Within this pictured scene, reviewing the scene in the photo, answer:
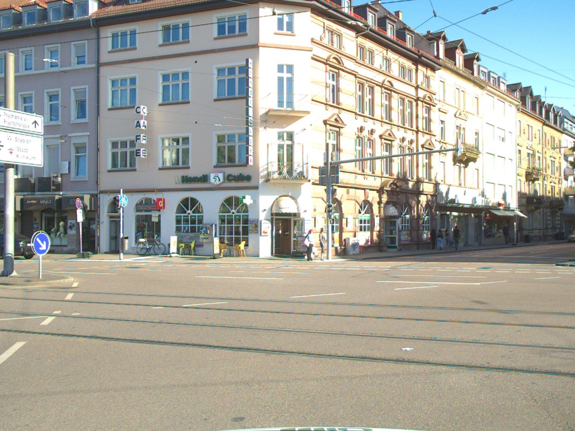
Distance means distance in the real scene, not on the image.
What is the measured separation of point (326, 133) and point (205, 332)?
28.5m

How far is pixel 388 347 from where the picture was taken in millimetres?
7204

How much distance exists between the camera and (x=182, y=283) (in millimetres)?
15716

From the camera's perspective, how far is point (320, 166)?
115 ft

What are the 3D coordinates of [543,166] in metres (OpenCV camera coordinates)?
(33.40, -6.09, 75.13)

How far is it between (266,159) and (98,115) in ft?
40.1

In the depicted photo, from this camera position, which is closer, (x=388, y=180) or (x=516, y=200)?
(x=388, y=180)

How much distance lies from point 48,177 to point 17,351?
35.1m

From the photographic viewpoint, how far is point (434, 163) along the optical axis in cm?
4859

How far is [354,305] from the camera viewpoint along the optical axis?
10915 millimetres

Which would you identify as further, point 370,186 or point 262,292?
point 370,186

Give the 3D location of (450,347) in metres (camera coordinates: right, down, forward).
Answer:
(2.02, 1.57, 7.18)

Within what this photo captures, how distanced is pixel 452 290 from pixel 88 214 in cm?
3123

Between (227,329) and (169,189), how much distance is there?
92.2 ft

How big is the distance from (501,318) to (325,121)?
27362 millimetres

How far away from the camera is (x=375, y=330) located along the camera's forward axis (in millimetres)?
8393

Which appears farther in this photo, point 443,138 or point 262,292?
point 443,138

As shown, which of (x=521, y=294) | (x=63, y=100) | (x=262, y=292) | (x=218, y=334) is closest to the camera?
(x=218, y=334)

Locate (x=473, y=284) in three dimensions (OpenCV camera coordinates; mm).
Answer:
(4819, 1690, 14934)

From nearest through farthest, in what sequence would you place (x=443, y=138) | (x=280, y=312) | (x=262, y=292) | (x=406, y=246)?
(x=280, y=312) < (x=262, y=292) < (x=406, y=246) < (x=443, y=138)

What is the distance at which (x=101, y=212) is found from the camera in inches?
1485

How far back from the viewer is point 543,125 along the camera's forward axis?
247 feet

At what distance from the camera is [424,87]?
1841 inches
